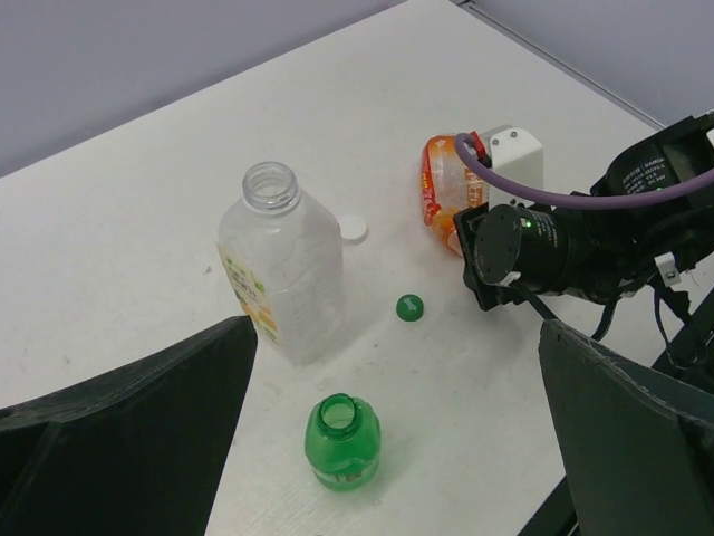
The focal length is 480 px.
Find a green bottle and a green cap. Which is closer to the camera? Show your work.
Green bottle: pixel (344, 434), depth: about 32.2 cm
Green cap: pixel (409, 306), depth: about 53.2 cm
Depths: 32.2 < 53.2
Closer: green bottle
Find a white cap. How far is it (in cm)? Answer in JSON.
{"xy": [354, 229], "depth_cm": 58.5}
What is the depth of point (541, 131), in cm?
72.5
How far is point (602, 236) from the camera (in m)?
0.325
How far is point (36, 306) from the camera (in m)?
0.504
